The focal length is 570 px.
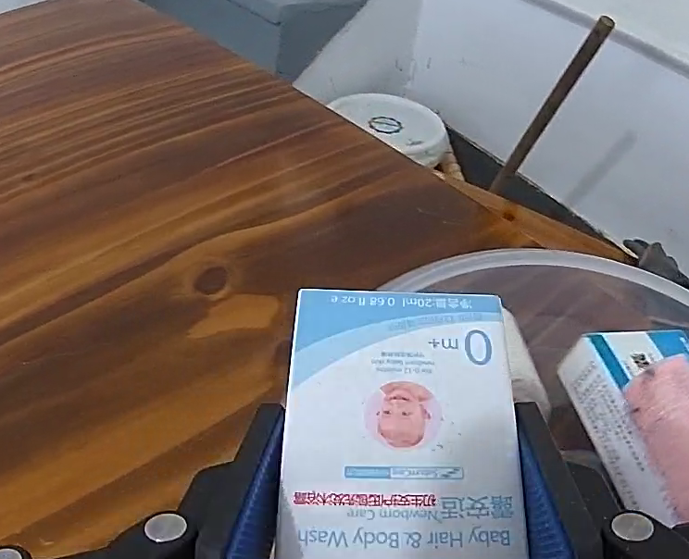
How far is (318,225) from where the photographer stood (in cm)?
29.9

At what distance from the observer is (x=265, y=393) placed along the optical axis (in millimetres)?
219

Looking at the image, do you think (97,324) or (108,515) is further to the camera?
(97,324)

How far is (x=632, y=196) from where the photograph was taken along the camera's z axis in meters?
1.092

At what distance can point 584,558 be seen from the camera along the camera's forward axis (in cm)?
6.9

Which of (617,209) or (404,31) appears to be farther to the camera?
(404,31)

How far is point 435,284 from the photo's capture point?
0.224 metres

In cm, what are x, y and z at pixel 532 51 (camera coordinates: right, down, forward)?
(40.9, -50.9, 114.8)

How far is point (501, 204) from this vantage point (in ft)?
2.895

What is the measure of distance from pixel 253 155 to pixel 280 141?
0.025 metres

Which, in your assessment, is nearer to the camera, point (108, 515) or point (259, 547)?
point (259, 547)

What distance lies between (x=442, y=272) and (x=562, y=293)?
5.7cm

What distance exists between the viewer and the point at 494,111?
129.9cm

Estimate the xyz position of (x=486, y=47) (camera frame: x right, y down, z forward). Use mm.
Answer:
(328, -548, 1239)

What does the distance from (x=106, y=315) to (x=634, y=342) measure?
224 mm

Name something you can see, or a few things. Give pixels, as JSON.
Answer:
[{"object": "clear round plastic bowl", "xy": [549, 290]}]

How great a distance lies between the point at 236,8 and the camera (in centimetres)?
129.0

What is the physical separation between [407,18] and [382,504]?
1451mm
